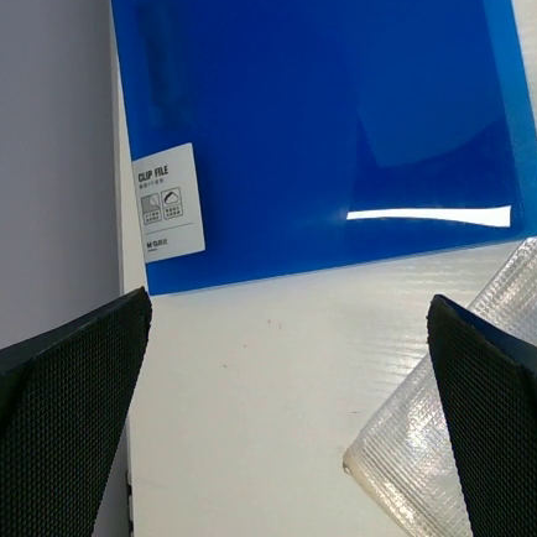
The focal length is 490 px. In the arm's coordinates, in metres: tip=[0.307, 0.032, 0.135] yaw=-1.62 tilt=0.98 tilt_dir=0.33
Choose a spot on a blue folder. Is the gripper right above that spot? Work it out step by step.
Blue folder: at (340, 82)
Going straight down, the gripper lands at: (408, 277)
Error right in the image ≈ -0.037 m
Error up in the image ≈ 0.108 m
Image right, in the arm's axes = (cos(yaw), sin(yaw)) = (cos(-1.62), sin(-1.62)) = (-0.049, -0.999)
Image up, in the arm's axes = (-sin(yaw), cos(yaw)) = (0.999, -0.049)
Move = error right · image right + error up · image up = -0.037 · (-0.049, -0.999) + 0.108 · (0.999, -0.049) = (0.110, 0.032) m
New position = tip + move = (0.307, 0.032) + (0.110, 0.032) = (0.417, 0.064) m
Distance to move = √(0.110² + 0.032²) = 0.115 m
Lined up (within 0.02 m)? 0.115 ≥ 0.02, so no
